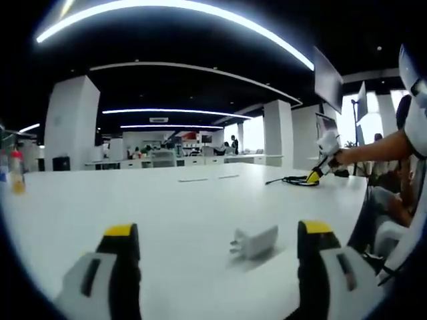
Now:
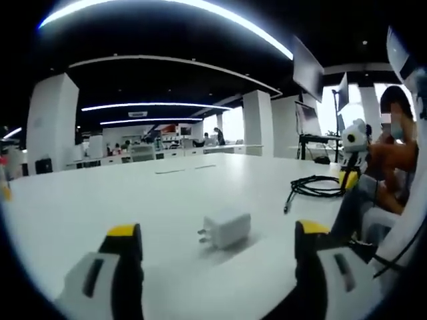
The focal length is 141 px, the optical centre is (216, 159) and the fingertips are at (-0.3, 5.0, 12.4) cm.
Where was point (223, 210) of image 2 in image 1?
[251, 222]
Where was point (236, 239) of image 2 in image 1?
[263, 249]
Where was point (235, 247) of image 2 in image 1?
[262, 257]
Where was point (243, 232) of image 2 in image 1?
[269, 242]
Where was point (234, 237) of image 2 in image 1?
[261, 248]
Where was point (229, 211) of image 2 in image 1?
[258, 223]
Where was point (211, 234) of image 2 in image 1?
[241, 245]
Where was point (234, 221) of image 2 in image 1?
[264, 233]
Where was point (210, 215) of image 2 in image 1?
[241, 227]
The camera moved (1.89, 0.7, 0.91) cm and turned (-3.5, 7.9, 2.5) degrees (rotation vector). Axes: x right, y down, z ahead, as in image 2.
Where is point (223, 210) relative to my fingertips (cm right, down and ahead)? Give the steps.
In image 1: (251, 222)
Lens distortion: too large to triangulate
Depth ≈ 16.2 cm
Right of the camera ≈ 0.9 cm
Down from the camera ≈ 6.3 cm
From the fingertips = (right, down, depth) − fingertips = (0.9, 6.3, 16.2) − (-0.3, 5.0, 12.4) = (1.2, 1.3, 3.8) cm
Between the fingers? no
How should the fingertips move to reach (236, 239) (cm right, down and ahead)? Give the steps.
In image 1: (263, 249)
Lens distortion: too large to triangulate
Depth ≈ 14.2 cm
Right of the camera ≈ 2.4 cm
Down from the camera ≈ 9.2 cm
From the fingertips = (right, down, depth) − fingertips = (2.4, 9.2, 14.2) − (-0.3, 5.0, 12.4) = (2.7, 4.2, 1.8) cm
Between the fingers? no
